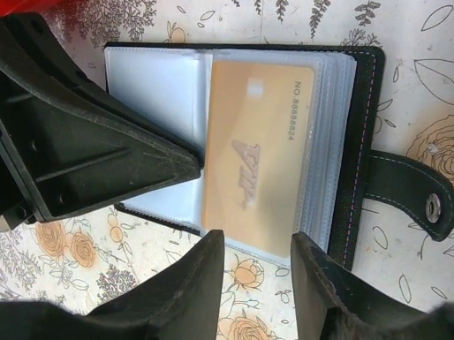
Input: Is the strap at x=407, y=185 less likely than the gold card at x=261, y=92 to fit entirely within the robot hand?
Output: no
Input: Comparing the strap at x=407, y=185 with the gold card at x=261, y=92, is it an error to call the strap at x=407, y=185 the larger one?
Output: yes
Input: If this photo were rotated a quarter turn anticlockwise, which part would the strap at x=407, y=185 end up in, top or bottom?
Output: top
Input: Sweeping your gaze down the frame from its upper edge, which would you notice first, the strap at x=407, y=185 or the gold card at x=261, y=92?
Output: the gold card
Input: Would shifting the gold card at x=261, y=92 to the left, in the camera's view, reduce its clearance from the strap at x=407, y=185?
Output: no
